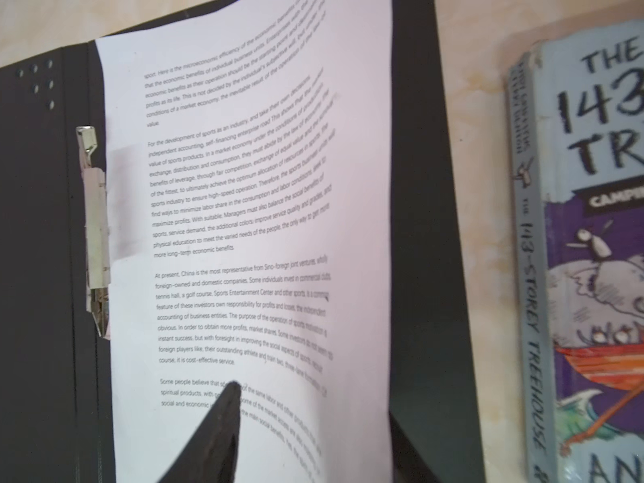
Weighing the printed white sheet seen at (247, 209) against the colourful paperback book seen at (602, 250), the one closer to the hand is the printed white sheet.
